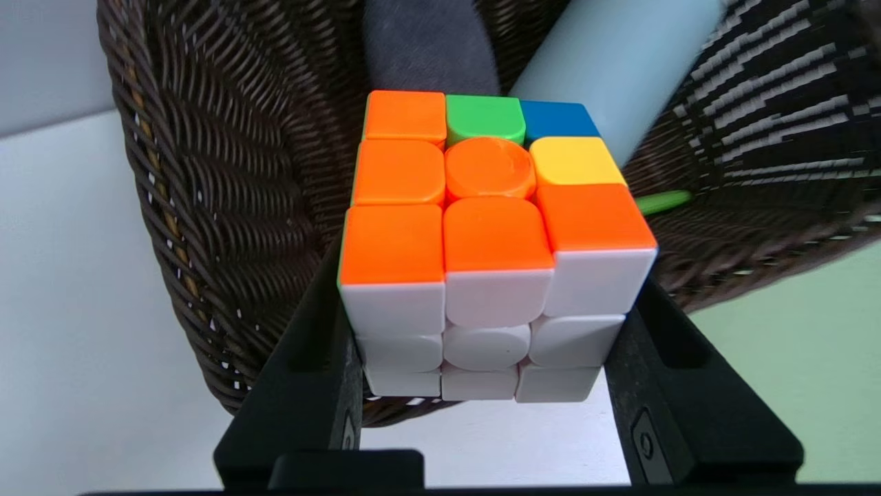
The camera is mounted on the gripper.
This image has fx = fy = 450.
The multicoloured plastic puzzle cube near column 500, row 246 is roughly 6 centimetres across.
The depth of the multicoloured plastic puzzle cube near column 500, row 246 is 8 centimetres.
